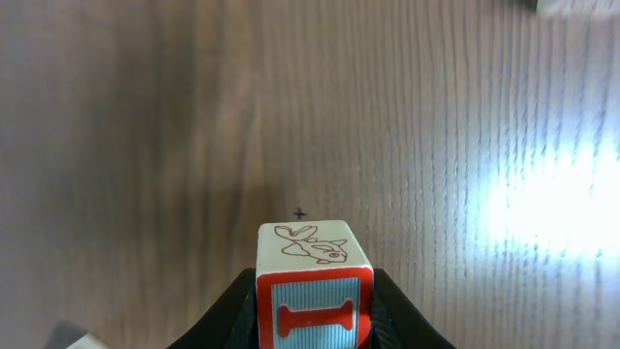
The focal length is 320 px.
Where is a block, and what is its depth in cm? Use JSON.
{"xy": [313, 265], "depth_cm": 7.6}
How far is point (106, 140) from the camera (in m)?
0.173
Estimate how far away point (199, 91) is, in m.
0.162
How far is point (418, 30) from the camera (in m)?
0.143
